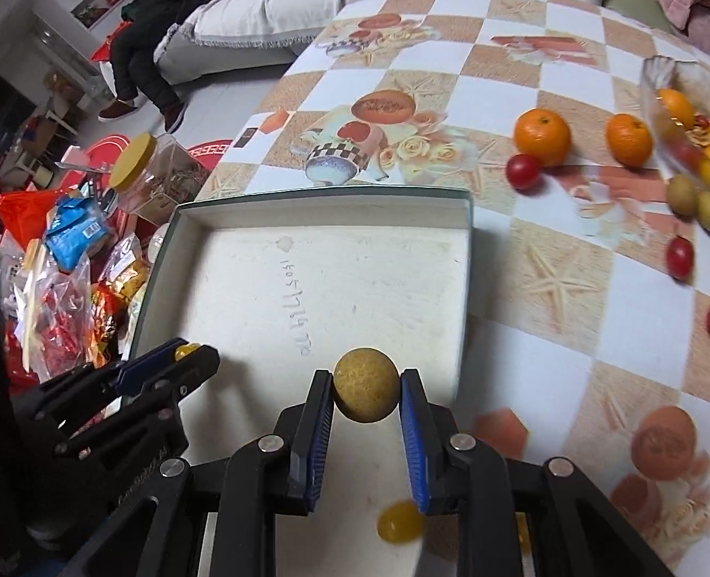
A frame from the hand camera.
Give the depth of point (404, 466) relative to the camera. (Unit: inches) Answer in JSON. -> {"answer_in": 5.8}
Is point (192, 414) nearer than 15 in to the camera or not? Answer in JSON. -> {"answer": true}
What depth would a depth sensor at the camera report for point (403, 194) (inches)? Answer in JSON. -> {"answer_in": 6.5}
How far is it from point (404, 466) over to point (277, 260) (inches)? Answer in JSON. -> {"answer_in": 5.7}
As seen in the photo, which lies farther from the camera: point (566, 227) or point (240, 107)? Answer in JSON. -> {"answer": "point (240, 107)"}
